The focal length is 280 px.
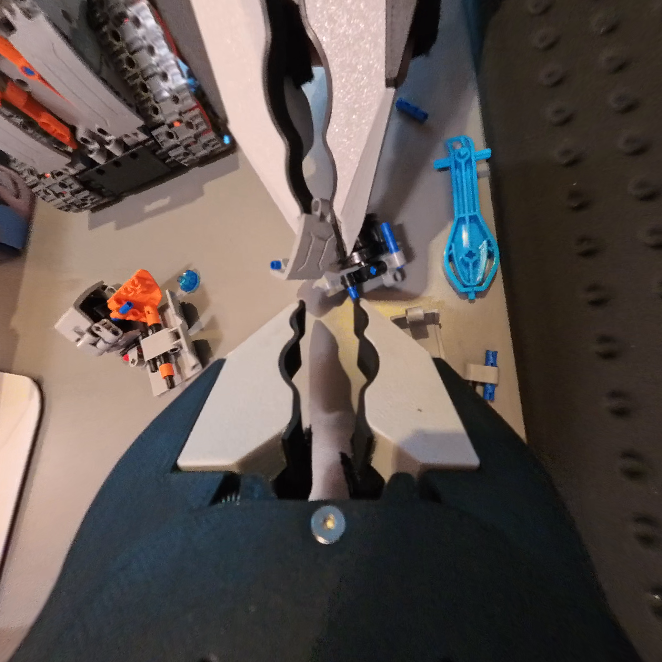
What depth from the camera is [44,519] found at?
203 mm

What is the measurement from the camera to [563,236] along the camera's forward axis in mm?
124

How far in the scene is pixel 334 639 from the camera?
0.038 m

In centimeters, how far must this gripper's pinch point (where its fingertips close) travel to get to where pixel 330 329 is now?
2.1

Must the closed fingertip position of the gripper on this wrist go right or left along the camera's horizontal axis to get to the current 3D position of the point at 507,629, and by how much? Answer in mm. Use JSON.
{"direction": "right", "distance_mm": 24}

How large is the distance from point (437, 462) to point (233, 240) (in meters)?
0.191

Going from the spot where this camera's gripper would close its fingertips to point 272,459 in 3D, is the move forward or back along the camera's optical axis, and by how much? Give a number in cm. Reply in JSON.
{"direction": "back", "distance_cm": 8.3}

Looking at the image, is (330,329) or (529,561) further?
(330,329)

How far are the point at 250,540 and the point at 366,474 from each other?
0.369 ft

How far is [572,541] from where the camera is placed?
5.0cm

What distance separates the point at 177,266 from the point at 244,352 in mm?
154

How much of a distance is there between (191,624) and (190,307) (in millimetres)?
189

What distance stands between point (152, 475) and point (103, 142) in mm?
249

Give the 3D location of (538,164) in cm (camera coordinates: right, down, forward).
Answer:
(9.9, -7.9, 13.2)

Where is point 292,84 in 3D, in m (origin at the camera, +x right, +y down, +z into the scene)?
(-0.017, -0.110, 0.124)

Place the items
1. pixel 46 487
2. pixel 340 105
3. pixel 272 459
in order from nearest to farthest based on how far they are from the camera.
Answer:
pixel 272 459
pixel 340 105
pixel 46 487

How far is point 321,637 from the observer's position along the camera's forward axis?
3.8 cm

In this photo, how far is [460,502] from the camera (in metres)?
0.056

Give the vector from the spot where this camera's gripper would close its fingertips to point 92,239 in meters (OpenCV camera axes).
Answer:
(-0.209, -0.065, 0.092)

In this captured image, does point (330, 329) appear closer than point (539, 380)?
No

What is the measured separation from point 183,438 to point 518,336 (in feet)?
0.473

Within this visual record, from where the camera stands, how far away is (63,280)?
0.802ft

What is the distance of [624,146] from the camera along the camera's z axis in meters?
0.122

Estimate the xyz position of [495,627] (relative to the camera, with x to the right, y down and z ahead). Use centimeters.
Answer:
(2.3, 4.1, 3.9)

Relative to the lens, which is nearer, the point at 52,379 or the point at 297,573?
the point at 297,573

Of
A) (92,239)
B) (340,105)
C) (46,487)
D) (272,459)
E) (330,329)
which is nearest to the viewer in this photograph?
(272,459)

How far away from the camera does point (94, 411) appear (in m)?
0.208
